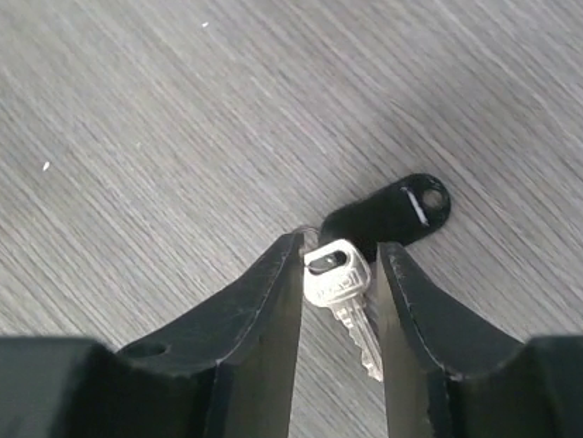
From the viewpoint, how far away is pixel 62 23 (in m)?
0.205

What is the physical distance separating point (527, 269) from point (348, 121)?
0.080m

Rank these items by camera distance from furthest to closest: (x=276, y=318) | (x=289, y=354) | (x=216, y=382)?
1. (x=289, y=354)
2. (x=276, y=318)
3. (x=216, y=382)

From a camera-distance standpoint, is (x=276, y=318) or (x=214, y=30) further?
(x=214, y=30)

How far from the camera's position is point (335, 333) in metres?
0.197

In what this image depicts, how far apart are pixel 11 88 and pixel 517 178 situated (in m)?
0.185

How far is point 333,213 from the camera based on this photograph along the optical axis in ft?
0.629

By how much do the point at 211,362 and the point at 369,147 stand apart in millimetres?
133

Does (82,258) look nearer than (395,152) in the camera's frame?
No

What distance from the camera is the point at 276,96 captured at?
19.4 cm

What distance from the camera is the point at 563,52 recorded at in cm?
17.6

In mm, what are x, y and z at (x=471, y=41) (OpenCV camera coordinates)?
(62, -61, 181)

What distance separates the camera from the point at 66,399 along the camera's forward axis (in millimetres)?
35

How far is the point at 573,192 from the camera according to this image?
17.9 centimetres

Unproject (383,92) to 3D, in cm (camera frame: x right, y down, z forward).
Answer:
(3.2, -4.4, 18.7)

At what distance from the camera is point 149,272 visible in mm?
207

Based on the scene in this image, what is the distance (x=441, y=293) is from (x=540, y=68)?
0.115 metres

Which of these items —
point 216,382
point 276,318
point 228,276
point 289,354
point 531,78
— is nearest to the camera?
point 216,382

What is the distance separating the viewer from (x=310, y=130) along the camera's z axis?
0.193m

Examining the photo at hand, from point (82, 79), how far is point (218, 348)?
0.158 meters

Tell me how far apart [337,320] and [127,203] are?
0.086m

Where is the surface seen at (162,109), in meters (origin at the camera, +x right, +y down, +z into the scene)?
(-0.046, -0.040, 0.201)

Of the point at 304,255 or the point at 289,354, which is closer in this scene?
the point at 289,354
